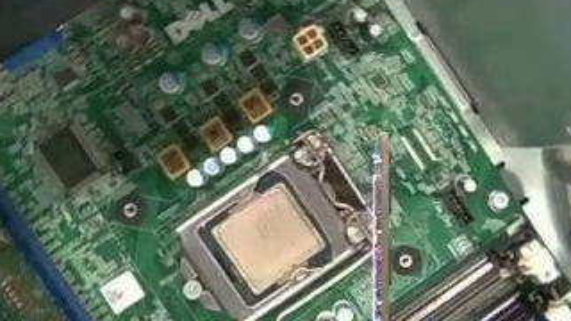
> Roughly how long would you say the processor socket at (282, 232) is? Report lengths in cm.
6.6 cm
